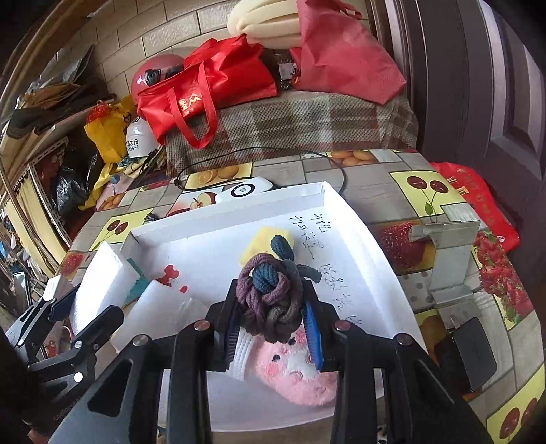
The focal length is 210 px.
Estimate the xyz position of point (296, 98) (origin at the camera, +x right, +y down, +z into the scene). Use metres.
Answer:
(0.063, -0.329, 0.445)

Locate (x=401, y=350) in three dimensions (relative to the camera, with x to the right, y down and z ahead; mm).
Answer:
(46, 42, 55)

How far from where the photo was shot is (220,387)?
142 mm

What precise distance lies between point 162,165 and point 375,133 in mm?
666

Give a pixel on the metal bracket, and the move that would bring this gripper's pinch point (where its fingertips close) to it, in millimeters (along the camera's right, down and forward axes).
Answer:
(447,252), offset (176, -15, 25)

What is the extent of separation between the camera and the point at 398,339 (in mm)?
61

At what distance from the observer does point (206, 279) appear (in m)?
0.232

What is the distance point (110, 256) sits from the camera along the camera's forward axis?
127 millimetres

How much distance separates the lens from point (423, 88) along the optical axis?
0.350 meters

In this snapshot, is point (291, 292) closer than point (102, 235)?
Yes

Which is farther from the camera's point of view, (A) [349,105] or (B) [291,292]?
(A) [349,105]

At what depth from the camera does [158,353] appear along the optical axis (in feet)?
0.202

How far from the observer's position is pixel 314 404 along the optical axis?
103 mm

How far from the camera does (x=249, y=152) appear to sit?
54.9 cm

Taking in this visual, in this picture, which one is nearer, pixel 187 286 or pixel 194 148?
pixel 187 286

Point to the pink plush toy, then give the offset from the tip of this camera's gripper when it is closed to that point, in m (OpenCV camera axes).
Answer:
[297, 376], offset (0.016, 0.058, -0.016)

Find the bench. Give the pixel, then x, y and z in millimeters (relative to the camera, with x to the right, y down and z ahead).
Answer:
(392,164), at (239, -132, 346)

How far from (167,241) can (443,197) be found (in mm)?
445

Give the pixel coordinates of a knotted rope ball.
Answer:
(271, 299)

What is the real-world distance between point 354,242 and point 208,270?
0.171m

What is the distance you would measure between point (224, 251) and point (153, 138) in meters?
0.610
